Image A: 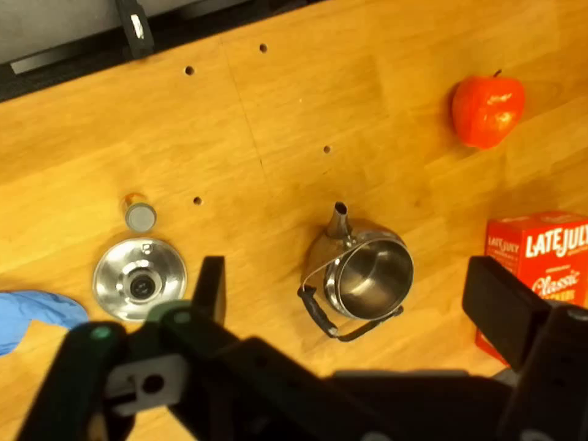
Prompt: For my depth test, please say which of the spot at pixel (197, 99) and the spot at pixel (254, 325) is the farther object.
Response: The spot at pixel (254, 325)

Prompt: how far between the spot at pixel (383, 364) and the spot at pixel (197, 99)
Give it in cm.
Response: 43.2 cm

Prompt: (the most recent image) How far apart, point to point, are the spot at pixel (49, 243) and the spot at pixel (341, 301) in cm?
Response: 30.4 cm

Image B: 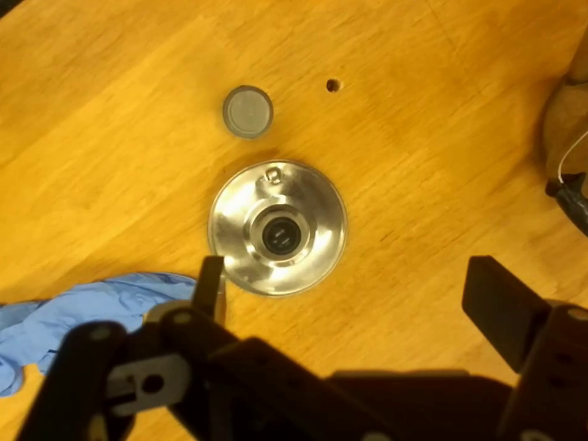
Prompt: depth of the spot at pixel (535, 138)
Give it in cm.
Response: 33.0 cm

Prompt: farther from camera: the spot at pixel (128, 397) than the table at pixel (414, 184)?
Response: No

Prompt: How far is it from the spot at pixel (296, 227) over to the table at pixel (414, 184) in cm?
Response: 9.7 cm

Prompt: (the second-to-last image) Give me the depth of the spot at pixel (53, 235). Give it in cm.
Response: 42.9 cm

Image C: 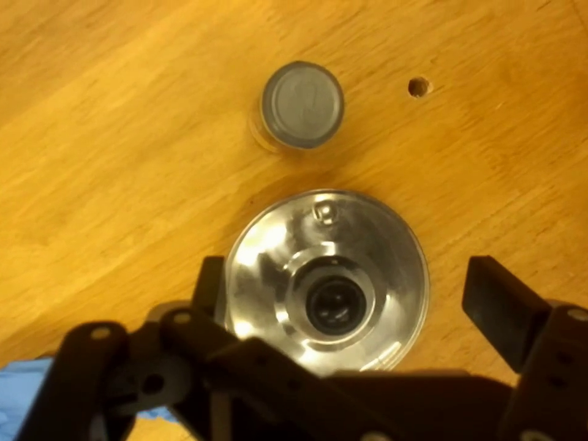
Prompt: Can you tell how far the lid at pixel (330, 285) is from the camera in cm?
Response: 18.5 cm

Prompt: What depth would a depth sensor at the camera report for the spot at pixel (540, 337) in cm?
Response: 10.2 cm

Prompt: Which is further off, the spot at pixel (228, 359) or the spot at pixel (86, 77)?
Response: The spot at pixel (86, 77)

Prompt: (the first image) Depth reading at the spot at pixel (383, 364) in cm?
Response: 63.3 cm

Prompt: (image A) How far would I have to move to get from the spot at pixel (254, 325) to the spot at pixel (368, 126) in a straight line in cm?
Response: 27.3 cm

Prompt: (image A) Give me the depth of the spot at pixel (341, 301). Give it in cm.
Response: 48.6 cm

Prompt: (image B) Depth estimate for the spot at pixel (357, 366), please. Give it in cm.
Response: 34.5 cm

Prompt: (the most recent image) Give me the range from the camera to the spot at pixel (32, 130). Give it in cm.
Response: 19.1 cm

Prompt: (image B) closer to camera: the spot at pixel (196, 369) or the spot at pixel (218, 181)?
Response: The spot at pixel (196, 369)

